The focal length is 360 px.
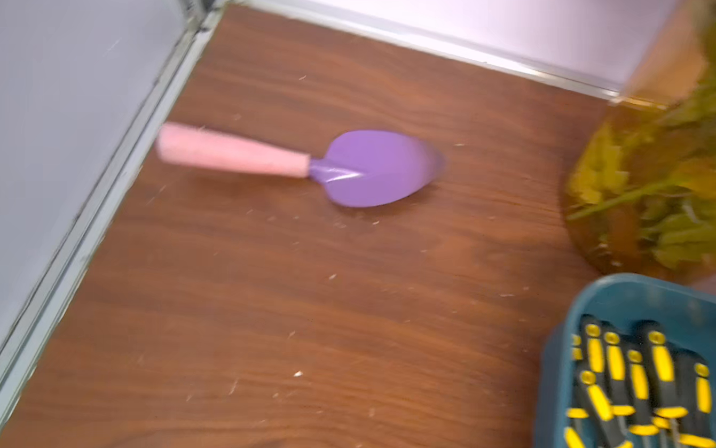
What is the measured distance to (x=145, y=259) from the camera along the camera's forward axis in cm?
30.0

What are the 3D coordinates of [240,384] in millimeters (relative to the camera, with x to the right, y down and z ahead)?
(-78, 104, 252)

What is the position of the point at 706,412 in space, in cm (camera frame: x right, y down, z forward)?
(24.7, 12.4, 20.5)

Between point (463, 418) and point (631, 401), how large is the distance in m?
0.123

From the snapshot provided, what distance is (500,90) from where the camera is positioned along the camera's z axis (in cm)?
38.0

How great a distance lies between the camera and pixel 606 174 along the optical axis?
0.836ft

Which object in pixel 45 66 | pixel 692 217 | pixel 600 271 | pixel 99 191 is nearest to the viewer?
pixel 692 217

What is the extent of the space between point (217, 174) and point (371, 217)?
13.4 centimetres

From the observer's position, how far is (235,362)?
0.850 ft

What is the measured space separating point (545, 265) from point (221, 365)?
0.259 meters

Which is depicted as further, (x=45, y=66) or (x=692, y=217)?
(x=45, y=66)

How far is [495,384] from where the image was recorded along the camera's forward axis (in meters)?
0.240

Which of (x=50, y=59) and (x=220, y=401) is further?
(x=50, y=59)

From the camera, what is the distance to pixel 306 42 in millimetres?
410

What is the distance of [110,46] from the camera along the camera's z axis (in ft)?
1.156

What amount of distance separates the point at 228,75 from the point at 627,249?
38.6 centimetres

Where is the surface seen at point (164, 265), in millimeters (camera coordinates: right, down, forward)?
(-141, 32, 296)

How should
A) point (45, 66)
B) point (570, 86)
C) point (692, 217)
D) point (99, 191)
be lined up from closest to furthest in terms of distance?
point (692, 217) < point (45, 66) < point (99, 191) < point (570, 86)

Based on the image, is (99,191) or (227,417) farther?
(99,191)

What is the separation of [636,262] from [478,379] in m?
0.157

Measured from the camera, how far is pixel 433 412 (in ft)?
0.770

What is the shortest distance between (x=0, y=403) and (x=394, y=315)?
256 mm

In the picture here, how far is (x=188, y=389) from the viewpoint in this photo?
253 millimetres
